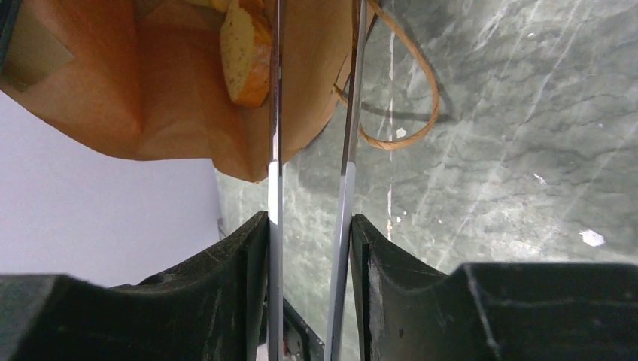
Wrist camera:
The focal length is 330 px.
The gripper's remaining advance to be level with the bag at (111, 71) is 0.142 metres.
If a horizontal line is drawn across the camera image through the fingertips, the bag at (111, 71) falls above it.
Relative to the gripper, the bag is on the left.
